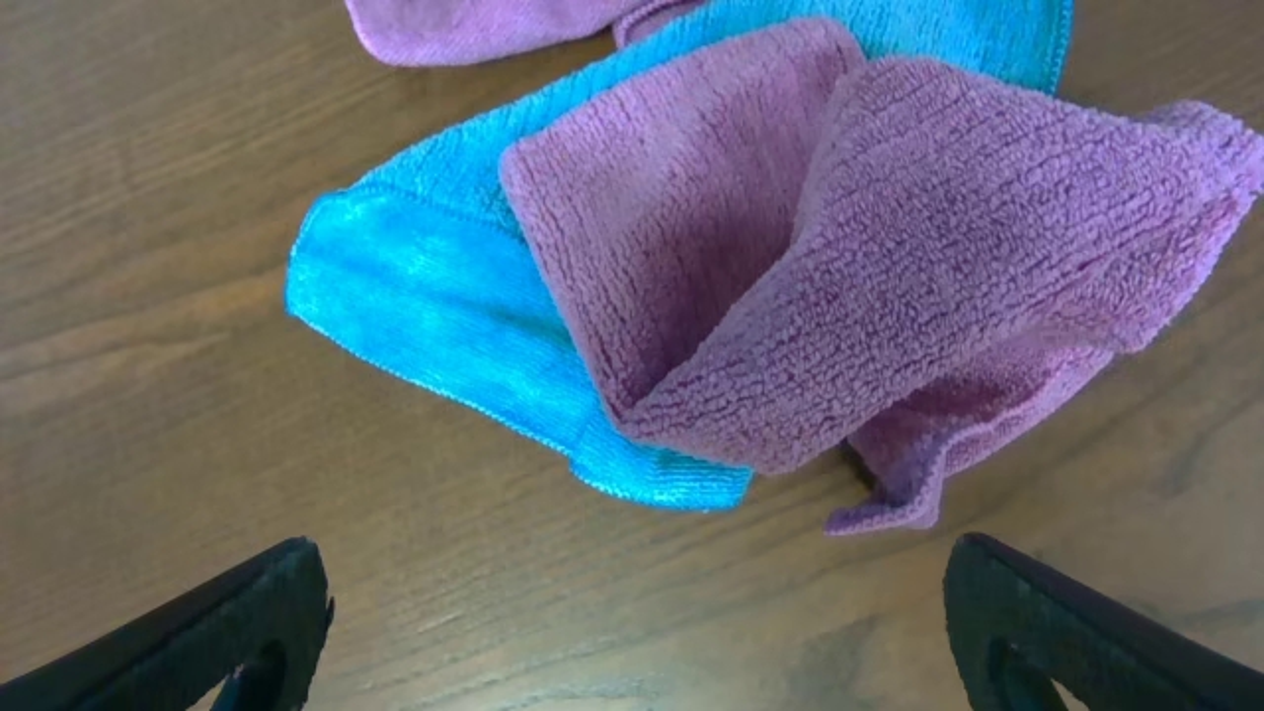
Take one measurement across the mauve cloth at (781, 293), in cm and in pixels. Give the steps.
Physical span ~ 16.4 cm
Edge pixels: (549, 289), (1185, 301)
Span in pixels = sqrt((1185 - 549)**2 + (301 - 289)**2) = 636 px
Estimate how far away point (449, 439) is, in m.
0.234
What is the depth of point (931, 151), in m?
0.145
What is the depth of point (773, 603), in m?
0.208
